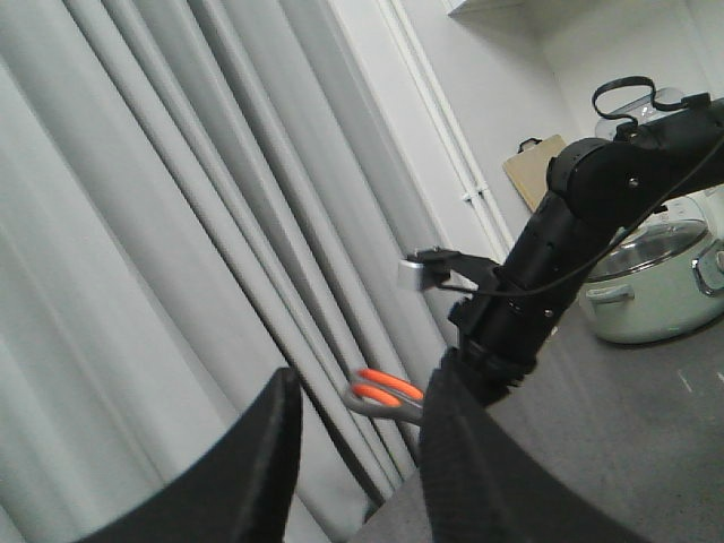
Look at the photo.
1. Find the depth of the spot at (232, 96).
893 mm
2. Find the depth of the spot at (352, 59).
1078 mm
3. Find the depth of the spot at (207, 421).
719 mm
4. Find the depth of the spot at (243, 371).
823 mm
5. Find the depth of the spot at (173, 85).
819 mm
